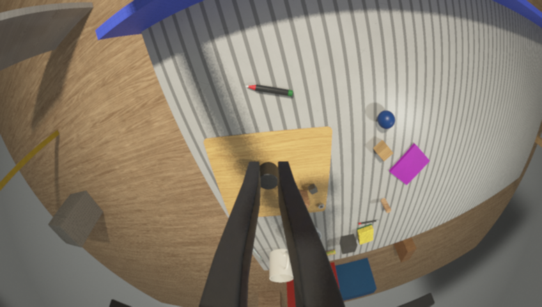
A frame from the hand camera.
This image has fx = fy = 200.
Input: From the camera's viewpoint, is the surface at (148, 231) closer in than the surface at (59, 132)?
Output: nope
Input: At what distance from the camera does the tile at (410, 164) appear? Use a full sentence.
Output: As far as I can tell, the tile at (410, 164) is 47.7 cm from the camera.
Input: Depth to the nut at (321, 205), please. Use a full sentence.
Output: The nut at (321, 205) sits 55.2 cm from the camera.
